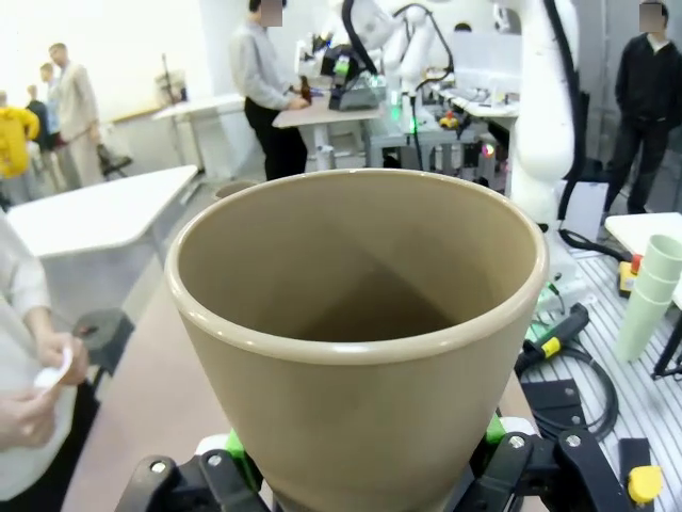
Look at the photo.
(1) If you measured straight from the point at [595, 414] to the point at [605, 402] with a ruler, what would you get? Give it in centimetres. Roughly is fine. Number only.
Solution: 4
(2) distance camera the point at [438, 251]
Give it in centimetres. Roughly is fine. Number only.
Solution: 11
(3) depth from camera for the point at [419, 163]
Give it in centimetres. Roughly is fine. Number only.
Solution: 204
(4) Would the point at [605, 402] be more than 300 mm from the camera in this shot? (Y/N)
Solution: Y.
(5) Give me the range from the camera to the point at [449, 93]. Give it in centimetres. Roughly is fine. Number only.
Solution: 230
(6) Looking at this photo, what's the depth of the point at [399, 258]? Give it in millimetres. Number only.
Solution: 118
